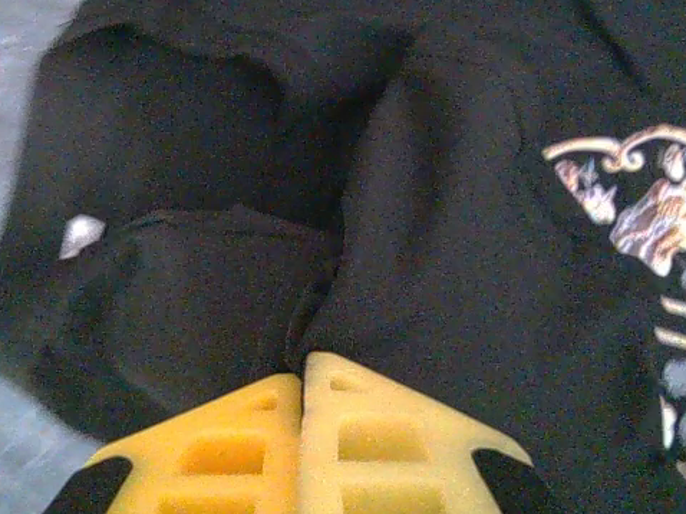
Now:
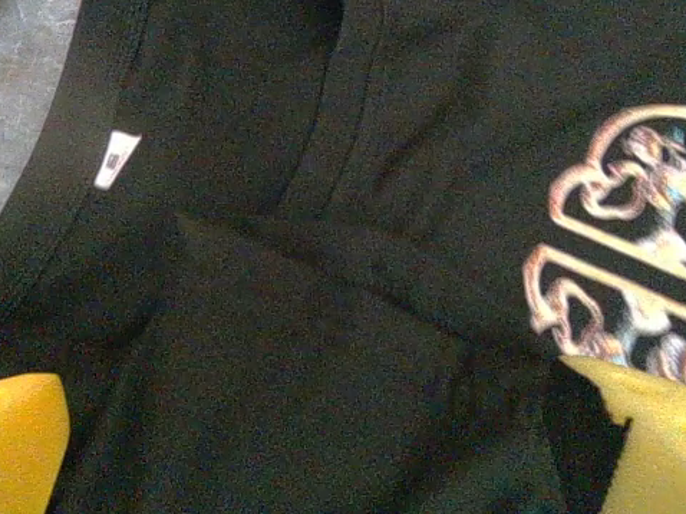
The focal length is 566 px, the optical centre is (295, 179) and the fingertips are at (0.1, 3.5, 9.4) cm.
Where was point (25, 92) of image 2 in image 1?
out of view
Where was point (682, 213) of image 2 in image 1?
[604, 233]
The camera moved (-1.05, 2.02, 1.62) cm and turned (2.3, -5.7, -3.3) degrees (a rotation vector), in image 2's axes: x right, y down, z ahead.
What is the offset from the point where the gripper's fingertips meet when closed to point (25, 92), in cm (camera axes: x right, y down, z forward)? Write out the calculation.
In image 1: out of view, so can't triangulate
Estimated depth ≈ 19.3 cm
Right of the camera = (x - centre x) · depth / focal length = (25 - 295) · 19.3 / 566 = -9.2 cm
Down from the camera = (y - centre y) · depth / focal length = (92 - 179) · 19.3 / 566 = -3.0 cm
Offset = (right, down, depth) - fingertips = (-9.2, -3.0, 19.3) - (0.1, 3.5, 9.4) = (-9.3, -6.5, 9.9) cm
Is that point where the fingertips would close? no
